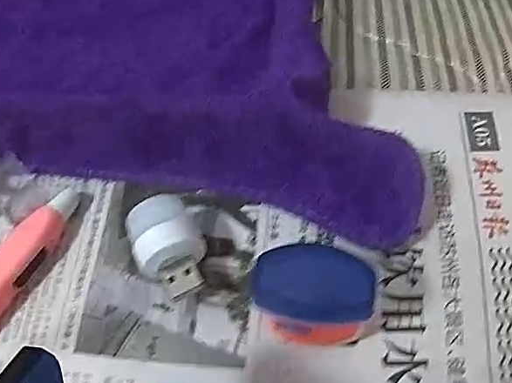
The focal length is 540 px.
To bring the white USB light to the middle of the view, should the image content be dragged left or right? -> right
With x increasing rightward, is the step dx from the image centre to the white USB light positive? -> no
